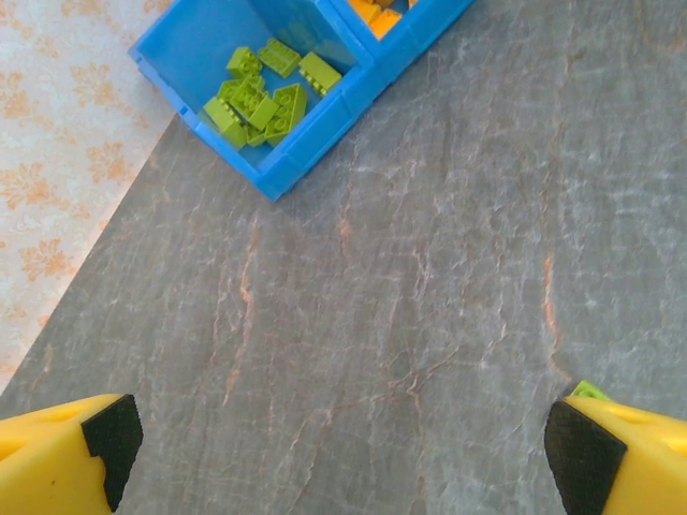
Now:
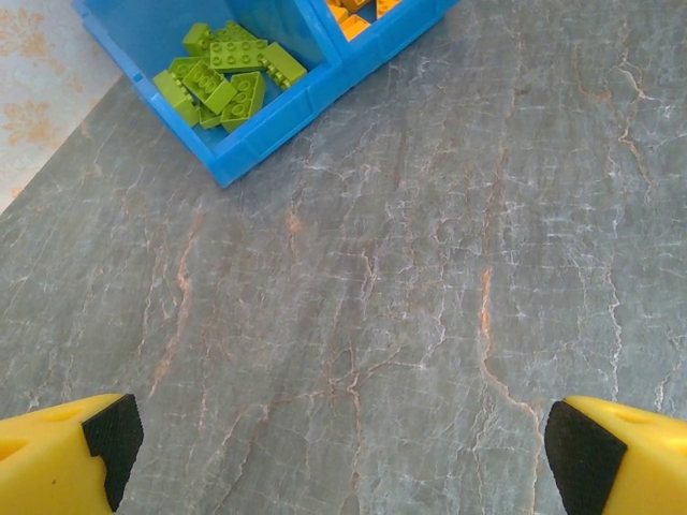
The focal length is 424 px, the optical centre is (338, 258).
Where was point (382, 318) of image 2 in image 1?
[438, 316]
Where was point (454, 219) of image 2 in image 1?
[508, 206]
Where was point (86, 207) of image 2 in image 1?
[159, 232]
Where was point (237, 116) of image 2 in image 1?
[280, 130]
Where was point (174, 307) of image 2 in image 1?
[239, 319]
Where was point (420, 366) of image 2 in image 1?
[481, 364]
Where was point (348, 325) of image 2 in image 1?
[404, 326]
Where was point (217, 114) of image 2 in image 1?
[261, 131]
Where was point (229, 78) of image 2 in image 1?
[271, 94]
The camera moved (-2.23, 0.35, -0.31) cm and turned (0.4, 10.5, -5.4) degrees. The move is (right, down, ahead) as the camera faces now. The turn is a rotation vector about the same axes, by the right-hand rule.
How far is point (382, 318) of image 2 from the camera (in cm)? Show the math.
Same point in image 1: (438, 316)
Lens distortion: small
Corrected for the turn = (438, 316) rotated by (-0.4, -10.5, 5.4) degrees = (353, 323)
Parallax in x = 353 − 382 = -29 px
Pixels from centre = 353 − 338 = 15 px
Depth = (focal length × move right − pixels from centre × move ahead) ÷ parallax = (424 × (-2.23) − 15 × (-0.31)) ÷ (-29) = (-945.52 − (-4.65)) ÷ (-29) = -940.87 ÷ (-29) = 32.4 cm
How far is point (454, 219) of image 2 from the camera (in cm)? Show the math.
Same point in image 1: (508, 206)
Lens distortion: small
Corrected for the turn = (508, 206) rotated by (-0.4, -10.5, 5.4) degrees = (427, 224)
Parallax in x = 427 − 454 = -27 px
Pixels from centre = 427 − 338 = 89 px
Depth = (focal length × move right − pixels from centre × move ahead) ÷ parallax = (424 × (-2.23) − 89 × (-0.31)) ÷ (-27) = (-945.52 − (-27.59)) ÷ (-27) = -917.93 ÷ (-27) = 34.0 cm
